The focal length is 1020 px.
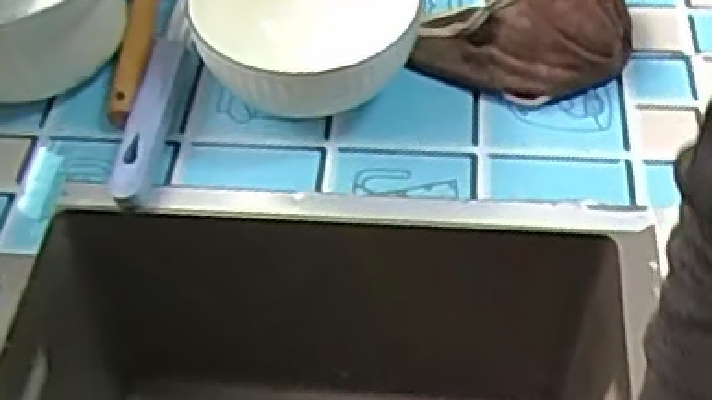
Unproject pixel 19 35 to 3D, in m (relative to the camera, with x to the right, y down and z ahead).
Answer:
(-0.210, -0.102, 0.637)

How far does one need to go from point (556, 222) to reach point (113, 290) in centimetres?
29.0

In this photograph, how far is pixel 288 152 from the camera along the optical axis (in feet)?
2.219

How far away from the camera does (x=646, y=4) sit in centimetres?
74.4

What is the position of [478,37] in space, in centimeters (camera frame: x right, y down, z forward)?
(8.5, -11.2, 70.2)

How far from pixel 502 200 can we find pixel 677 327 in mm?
328

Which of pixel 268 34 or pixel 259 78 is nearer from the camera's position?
pixel 259 78

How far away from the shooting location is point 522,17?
26.99 inches

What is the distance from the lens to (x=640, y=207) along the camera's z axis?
63.2 centimetres

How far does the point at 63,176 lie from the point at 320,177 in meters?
0.167

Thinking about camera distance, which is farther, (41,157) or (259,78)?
(41,157)

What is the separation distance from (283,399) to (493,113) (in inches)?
10.82

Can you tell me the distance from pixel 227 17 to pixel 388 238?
0.184m

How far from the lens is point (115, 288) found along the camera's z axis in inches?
26.76

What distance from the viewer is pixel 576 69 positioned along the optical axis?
678 millimetres

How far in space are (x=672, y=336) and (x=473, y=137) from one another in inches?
14.39

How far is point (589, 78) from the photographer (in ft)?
2.244

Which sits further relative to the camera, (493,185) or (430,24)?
(430,24)

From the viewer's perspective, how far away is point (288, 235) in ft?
2.123

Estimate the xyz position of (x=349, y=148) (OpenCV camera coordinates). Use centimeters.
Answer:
(-0.4, -3.4, 67.2)

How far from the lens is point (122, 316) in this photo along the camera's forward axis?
0.690m
